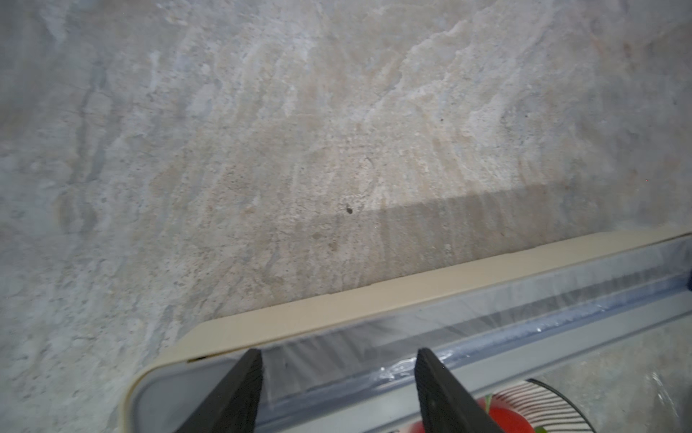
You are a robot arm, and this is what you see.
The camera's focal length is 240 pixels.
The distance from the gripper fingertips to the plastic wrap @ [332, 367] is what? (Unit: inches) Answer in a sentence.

Right now, the plastic wrap @ [332, 367] is 0.3 inches from the gripper tips.

